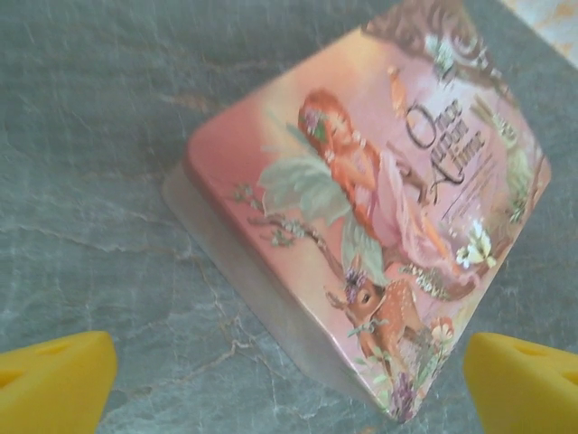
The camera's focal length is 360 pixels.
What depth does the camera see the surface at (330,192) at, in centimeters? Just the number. 17.7
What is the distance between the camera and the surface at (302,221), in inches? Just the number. 6.5
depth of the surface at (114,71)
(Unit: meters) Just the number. 0.217
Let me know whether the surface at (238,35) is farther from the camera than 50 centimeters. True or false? False.
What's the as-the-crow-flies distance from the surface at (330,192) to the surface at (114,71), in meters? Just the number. 0.155
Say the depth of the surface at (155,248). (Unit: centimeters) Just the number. 21.5
